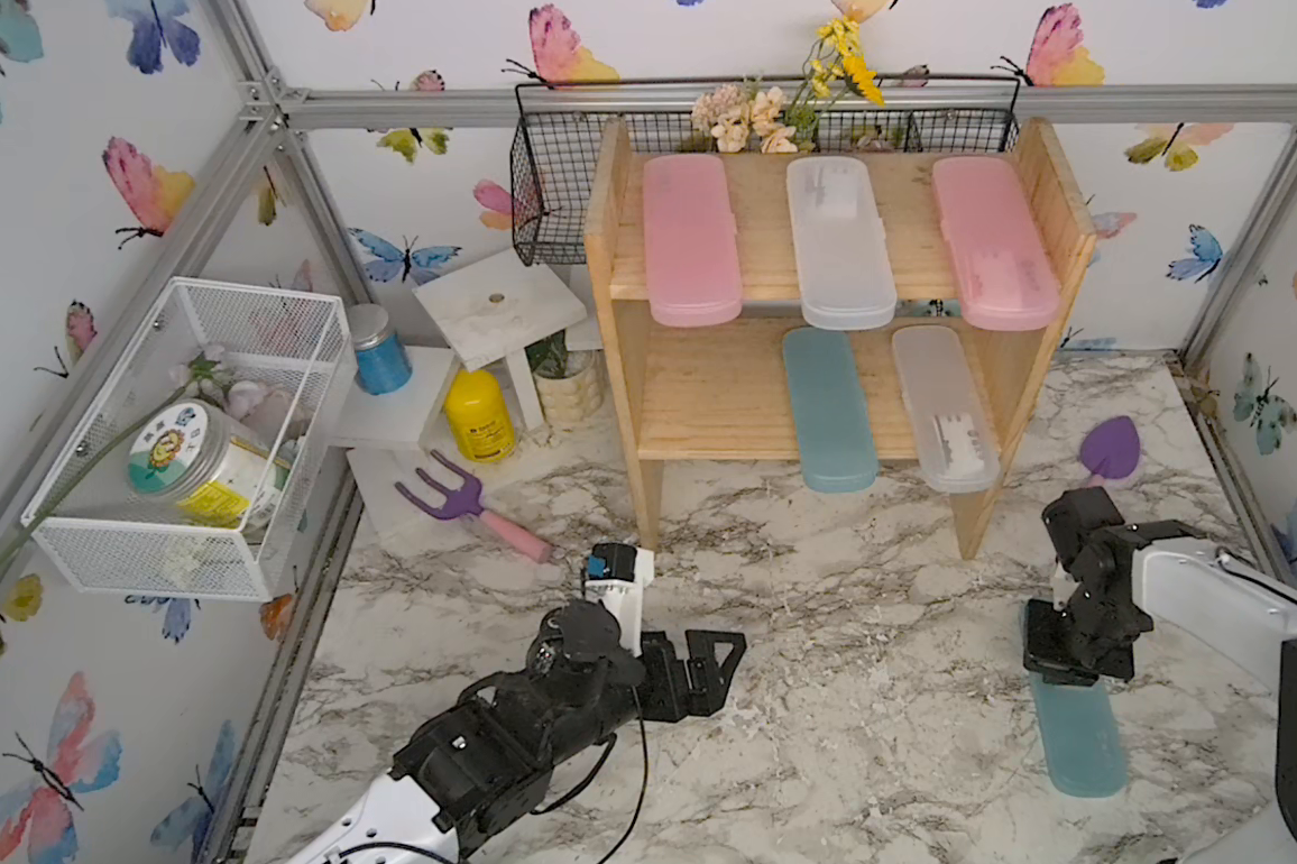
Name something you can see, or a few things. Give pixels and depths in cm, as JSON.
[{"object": "white step block", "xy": [379, 433], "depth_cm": 96.7}, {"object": "small potted plant", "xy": [569, 383], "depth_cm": 108.4}, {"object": "white small stool", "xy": [496, 308], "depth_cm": 97.3}, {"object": "artificial flowers bunch", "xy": [735, 119], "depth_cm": 83.9}, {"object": "yellow bottle", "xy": [478, 421], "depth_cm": 103.5}, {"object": "white wire mesh box", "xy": [193, 471], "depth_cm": 63.4}]
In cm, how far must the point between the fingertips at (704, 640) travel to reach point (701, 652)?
9.9
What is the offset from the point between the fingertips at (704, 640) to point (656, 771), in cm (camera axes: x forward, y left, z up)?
8.7, 5.3, -15.5
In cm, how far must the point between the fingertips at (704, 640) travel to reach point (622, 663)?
19.1
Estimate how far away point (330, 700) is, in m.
0.909
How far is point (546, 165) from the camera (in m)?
0.992
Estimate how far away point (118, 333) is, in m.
0.706
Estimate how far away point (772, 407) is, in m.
0.896
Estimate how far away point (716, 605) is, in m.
0.989
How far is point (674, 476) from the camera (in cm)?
110.9
